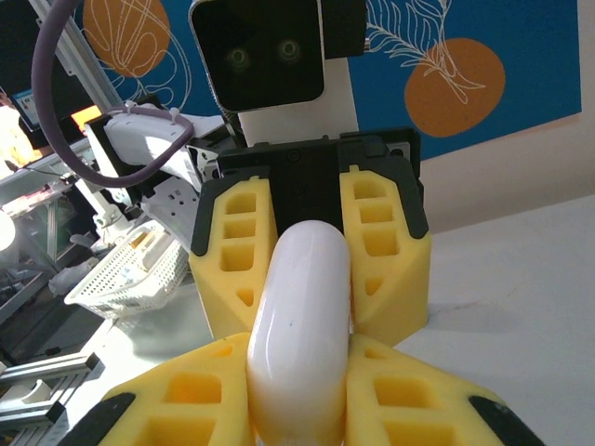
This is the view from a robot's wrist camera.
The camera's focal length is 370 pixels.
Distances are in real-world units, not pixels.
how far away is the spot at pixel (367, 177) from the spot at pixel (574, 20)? roughly 25.4 in
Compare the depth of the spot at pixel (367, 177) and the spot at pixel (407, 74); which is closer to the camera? the spot at pixel (367, 177)
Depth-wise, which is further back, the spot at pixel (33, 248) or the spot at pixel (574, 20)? the spot at pixel (33, 248)
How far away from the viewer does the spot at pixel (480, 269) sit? roughly 22.6 in
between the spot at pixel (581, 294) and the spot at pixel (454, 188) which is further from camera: the spot at pixel (454, 188)
